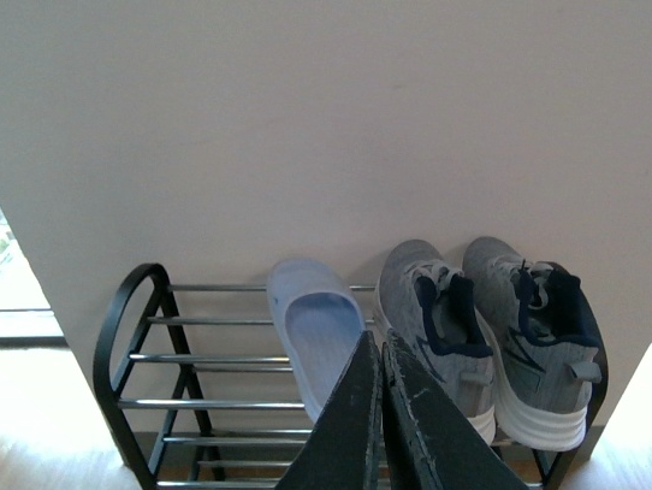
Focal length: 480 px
[request] Is the point at <451, 172> nearer the camera than the point at <351, 10>, or is it the reverse?
[reply] The point at <351, 10>
[request] Can you tell if the point at <436, 134> is more than 300 mm away from the camera?
[reply] Yes
[request] Is the point at <290, 128> farther from the camera than the point at <452, 437>?
[reply] Yes
[request] What's the as-the-crow-flies distance from the point at <291, 341> to the point at <351, 10>?
[reply] 330 mm
[request] Range to the point at <291, 341>?
[reply] 495 mm
[request] Measure the straight-line distance from the point at <436, 134> to the point at <451, 172>.
[reply] 53 mm
